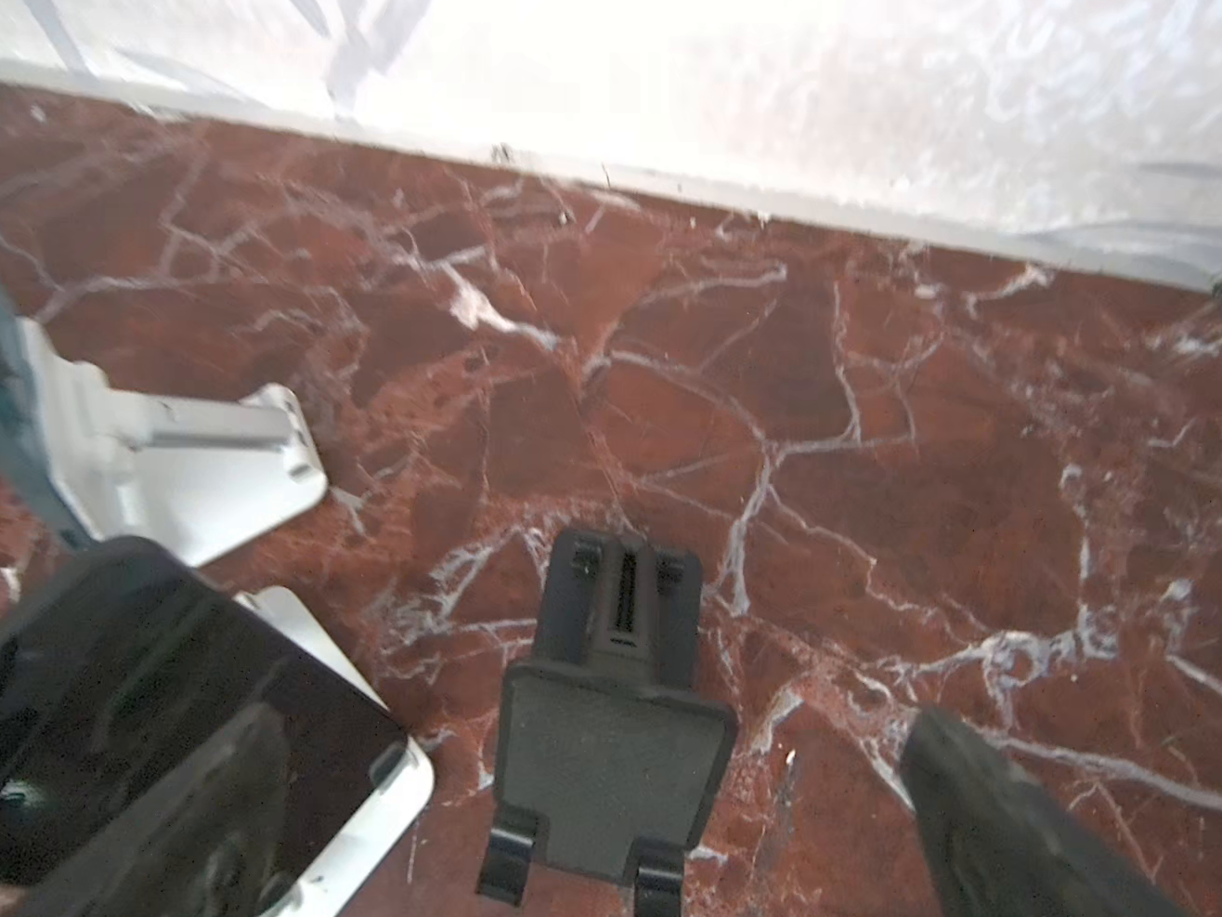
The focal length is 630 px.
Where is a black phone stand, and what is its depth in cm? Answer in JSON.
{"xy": [613, 746], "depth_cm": 18.7}
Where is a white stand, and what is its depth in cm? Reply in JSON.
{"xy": [192, 475], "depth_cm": 29.7}
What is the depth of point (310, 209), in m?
0.39
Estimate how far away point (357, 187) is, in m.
0.40
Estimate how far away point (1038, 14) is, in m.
0.31
